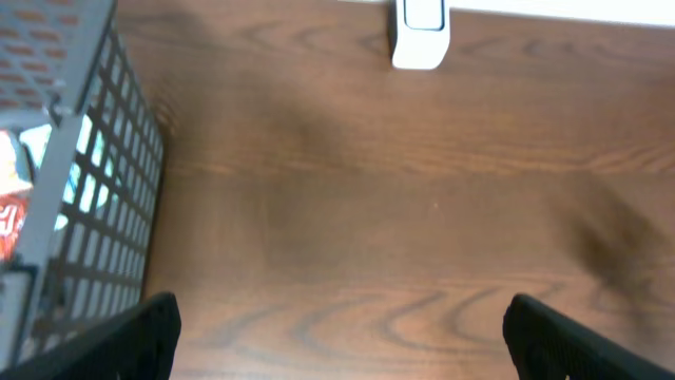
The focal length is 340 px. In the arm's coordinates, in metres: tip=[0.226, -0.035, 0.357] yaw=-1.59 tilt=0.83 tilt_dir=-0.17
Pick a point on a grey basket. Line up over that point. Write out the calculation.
Grey basket: at (71, 279)
Where the gripper would land: (288, 318)
Error right in the picture ≈ -0.156 m
Error up in the picture ≈ 0.022 m
Picture right, in the arm's axes = (cos(yaw), sin(yaw)) = (cos(-1.59), sin(-1.59)) = (-0.019, -1.000)
Picture up, in the arm's axes = (-sin(yaw), cos(yaw)) = (1.000, -0.019)
Move = error right × picture right + error up × picture up = -0.156 × (-0.019, -1.000) + 0.022 × (1.000, -0.019) = (0.025, 0.156) m
Target = tip + move = (0.226, -0.035) + (0.025, 0.156) = (0.251, 0.121) m
Distance to move = √(0.025² + 0.156²) = 0.158 m
Already lined up (within 0.02 m)? 0.158 ≥ 0.02, so no
